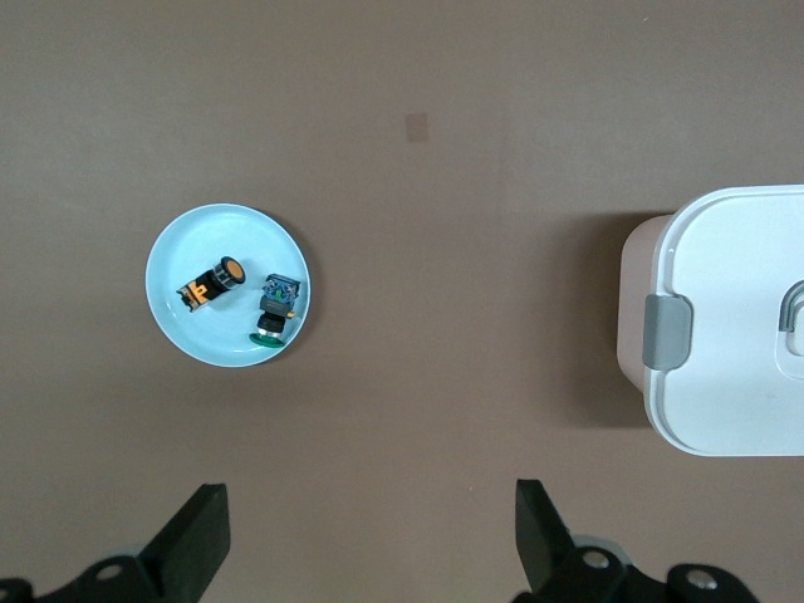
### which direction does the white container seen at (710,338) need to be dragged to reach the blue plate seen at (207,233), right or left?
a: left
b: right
a: left

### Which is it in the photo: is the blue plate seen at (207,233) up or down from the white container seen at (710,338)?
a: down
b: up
b: up

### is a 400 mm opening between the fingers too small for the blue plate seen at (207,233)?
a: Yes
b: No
b: No

